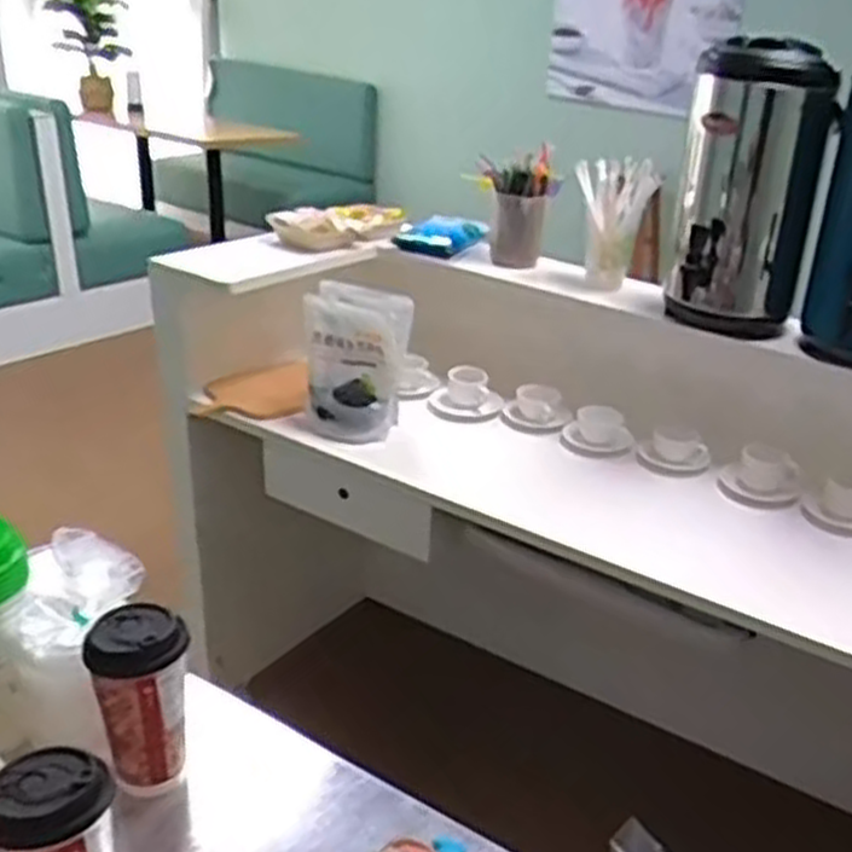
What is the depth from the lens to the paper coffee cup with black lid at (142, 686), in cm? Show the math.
Edge pixels: (140, 601), (132, 795)
True span across the line of sight ≈ 18.1 cm
Apparent span = √((140 − 132)² + (795 − 601)²) = 194 px
Focal length ≈ 960 px
Distance from the camera = focal length × true span / apparent span = 960 × 18.1 / 194 = 89.6 cm
